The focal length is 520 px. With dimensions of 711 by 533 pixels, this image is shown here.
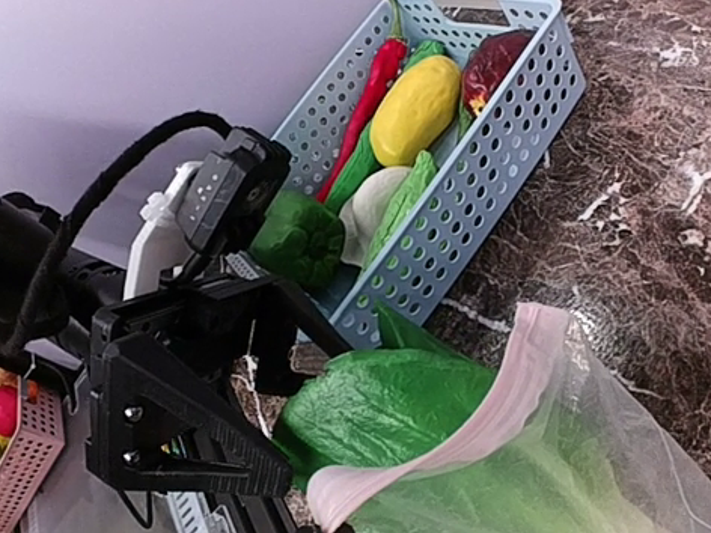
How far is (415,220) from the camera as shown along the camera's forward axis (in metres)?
0.309

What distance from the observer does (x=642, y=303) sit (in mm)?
273

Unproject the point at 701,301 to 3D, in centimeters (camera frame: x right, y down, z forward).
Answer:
(19.7, 1.8, 24.9)

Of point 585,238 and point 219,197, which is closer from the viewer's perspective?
point 219,197

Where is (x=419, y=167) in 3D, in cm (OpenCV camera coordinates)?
(4.8, -7.3, 37.7)

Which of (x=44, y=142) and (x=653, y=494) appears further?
(x=44, y=142)

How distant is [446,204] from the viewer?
1.050 ft

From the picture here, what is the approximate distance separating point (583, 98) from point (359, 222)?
0.206m

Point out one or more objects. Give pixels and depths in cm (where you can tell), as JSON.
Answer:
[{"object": "red chilli", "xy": [377, 82], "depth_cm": 45.8}, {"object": "pale zipper strip", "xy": [502, 413]}, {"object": "dark red fruit", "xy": [496, 63], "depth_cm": 33.0}]

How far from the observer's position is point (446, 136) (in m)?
0.418

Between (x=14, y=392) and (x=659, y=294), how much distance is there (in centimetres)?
79.4

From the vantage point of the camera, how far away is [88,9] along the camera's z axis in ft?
1.632

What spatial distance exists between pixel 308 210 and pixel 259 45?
338mm

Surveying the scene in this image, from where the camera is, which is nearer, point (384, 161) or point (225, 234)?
point (225, 234)

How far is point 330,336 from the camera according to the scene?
26.1 centimetres

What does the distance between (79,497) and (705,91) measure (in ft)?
2.593

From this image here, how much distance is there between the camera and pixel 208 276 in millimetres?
256

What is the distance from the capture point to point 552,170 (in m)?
0.355
